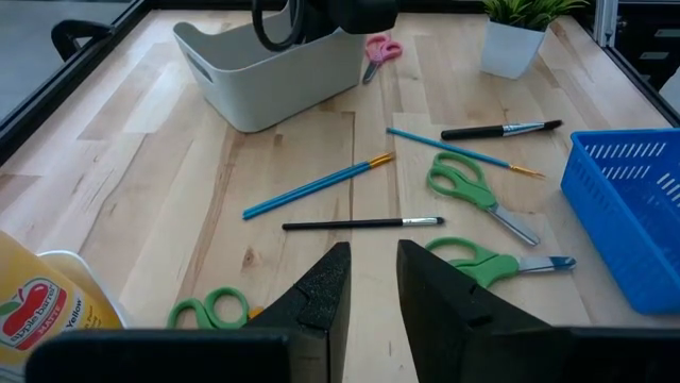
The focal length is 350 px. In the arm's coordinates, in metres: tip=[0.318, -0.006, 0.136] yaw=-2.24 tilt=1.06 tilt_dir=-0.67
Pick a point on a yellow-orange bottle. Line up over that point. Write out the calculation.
Yellow-orange bottle: at (43, 309)
Going straight down, the gripper lands at: (359, 376)
Gap right in the image ≈ -0.146 m
Gap up in the image ≈ 0.006 m
Image right, in the arm's axes = (cos(yaw), sin(yaw)) = (cos(-2.24), sin(-2.24)) = (-0.620, -0.784)
Image up, in the arm's axes = (-sin(yaw), cos(yaw)) = (0.784, -0.620)
Move = gap right · image right + gap up · image up = -0.146 · (-0.620, -0.784) + 0.006 · (0.784, -0.620) = (0.095, 0.111) m
New position = tip + move = (0.318, -0.006) + (0.095, 0.111) = (0.413, 0.105) m
Length of the move = √(0.095² + 0.111²) = 0.146 m
Already lined up (within 0.02 m)? 0.146 ≥ 0.02, so no
